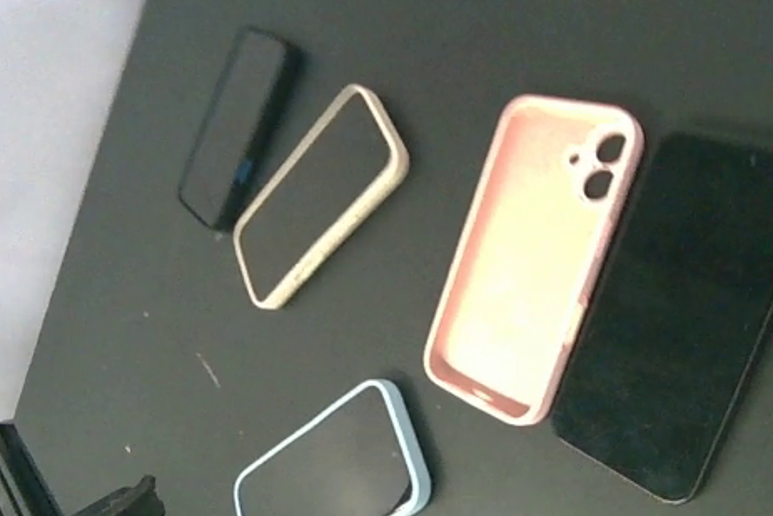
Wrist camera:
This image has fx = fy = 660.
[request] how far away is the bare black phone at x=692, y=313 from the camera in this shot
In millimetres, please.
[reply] Its depth is about 265mm.
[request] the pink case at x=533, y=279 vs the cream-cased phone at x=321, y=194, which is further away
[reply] The cream-cased phone is farther.
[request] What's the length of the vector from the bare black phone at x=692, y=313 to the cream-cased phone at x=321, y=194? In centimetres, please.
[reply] Around 24.5cm.
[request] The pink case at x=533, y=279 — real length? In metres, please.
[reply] Approximately 0.153m.
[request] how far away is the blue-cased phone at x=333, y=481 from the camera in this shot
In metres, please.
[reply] The blue-cased phone at x=333, y=481 sits about 0.371m away.
